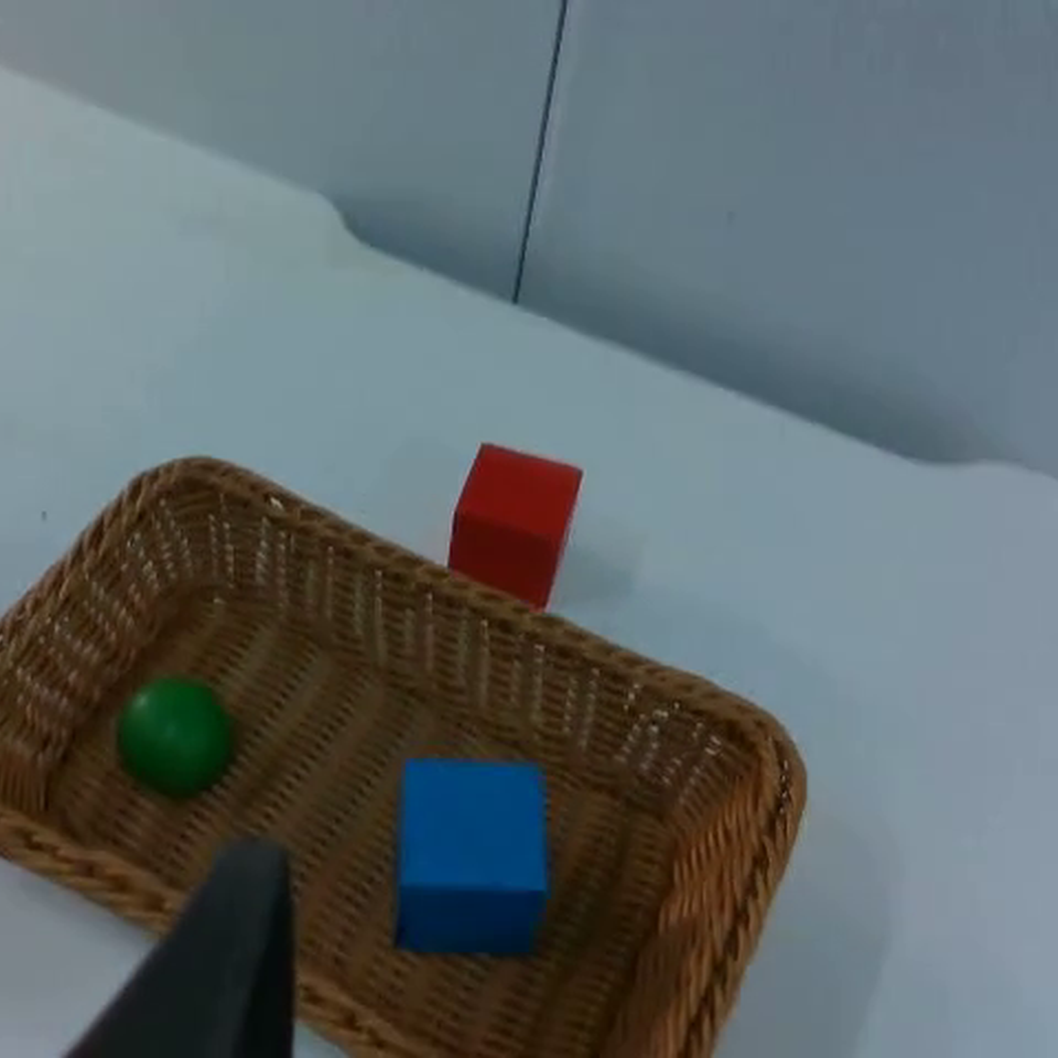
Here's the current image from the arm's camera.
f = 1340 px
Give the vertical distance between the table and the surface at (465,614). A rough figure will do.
approximately 2 inches

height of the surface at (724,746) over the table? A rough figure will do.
approximately 2 inches

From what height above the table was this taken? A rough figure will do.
approximately 19 inches

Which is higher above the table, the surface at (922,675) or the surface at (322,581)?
the surface at (322,581)

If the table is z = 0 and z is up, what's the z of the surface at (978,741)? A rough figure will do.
approximately 0 inches

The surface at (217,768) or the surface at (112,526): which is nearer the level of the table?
the surface at (217,768)

